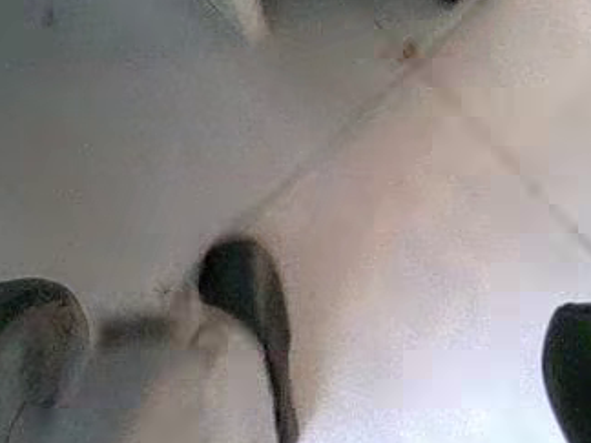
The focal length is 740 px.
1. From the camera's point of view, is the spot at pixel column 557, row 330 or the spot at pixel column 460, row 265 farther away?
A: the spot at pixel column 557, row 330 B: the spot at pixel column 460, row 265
B
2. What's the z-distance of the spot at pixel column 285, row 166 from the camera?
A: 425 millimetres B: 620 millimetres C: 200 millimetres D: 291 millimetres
B
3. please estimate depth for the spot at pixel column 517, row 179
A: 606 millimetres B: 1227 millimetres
A
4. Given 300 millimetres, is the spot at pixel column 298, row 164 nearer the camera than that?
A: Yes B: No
B
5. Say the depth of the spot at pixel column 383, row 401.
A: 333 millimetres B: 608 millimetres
B
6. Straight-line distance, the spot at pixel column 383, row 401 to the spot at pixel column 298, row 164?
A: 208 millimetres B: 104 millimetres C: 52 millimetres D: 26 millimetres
A
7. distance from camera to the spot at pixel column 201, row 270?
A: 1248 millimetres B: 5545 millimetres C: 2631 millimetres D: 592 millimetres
D
